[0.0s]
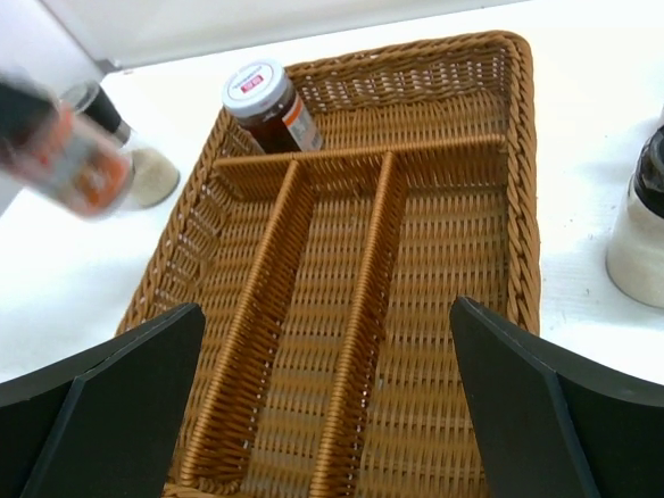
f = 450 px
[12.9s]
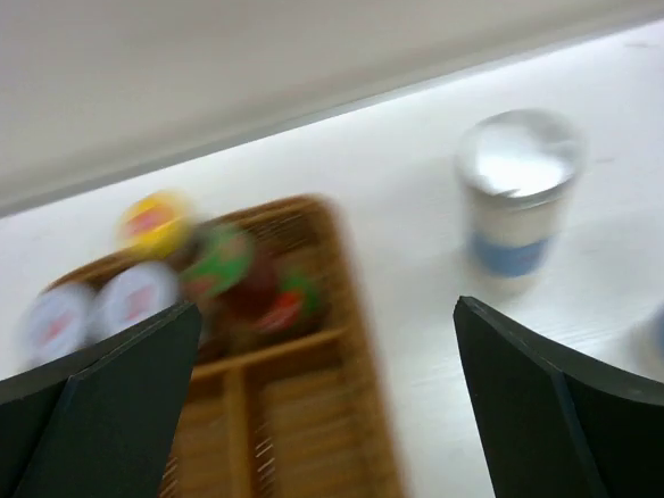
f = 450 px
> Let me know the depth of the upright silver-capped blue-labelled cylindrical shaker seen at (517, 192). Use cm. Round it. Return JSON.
{"result_cm": 24}
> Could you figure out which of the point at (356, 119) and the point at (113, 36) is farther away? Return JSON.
{"result": "point at (356, 119)"}
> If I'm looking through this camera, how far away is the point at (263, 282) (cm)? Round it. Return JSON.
{"result_cm": 29}
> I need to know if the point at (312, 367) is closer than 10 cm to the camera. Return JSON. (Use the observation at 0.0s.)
{"result": false}
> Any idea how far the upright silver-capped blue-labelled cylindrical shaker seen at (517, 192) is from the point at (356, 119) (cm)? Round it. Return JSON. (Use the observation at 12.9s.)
{"result_cm": 28}
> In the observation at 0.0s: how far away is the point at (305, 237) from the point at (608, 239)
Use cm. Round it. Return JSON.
{"result_cm": 23}
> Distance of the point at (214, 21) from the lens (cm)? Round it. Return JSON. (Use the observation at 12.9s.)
{"result_cm": 41}
